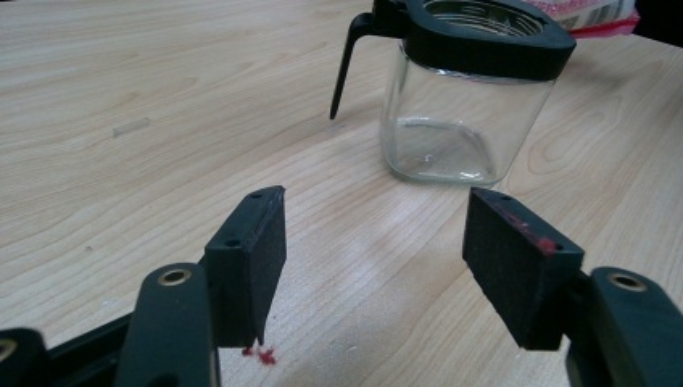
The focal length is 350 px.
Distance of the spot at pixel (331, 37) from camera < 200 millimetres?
No.
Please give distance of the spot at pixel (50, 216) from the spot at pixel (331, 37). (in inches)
11.0
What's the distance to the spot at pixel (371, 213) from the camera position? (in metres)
0.179
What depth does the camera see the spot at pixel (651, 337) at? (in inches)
2.0
